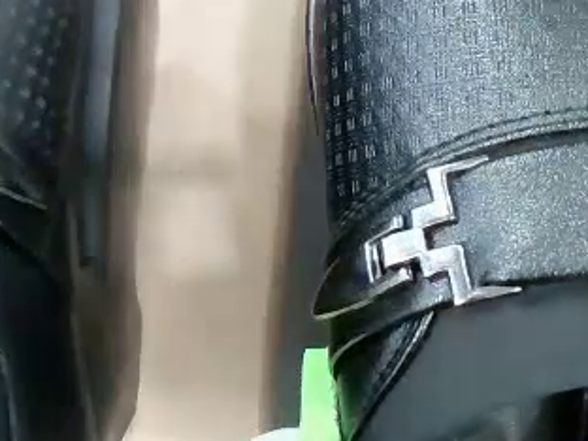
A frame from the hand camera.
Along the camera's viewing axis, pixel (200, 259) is 292 mm out.
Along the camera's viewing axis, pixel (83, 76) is 191 mm out.
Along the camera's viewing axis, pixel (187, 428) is 288 mm out.
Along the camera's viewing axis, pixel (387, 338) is 99 mm out.
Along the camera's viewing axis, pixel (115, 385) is 225 mm out.
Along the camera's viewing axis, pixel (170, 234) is 293 mm out.
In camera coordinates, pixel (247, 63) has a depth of 298 mm.
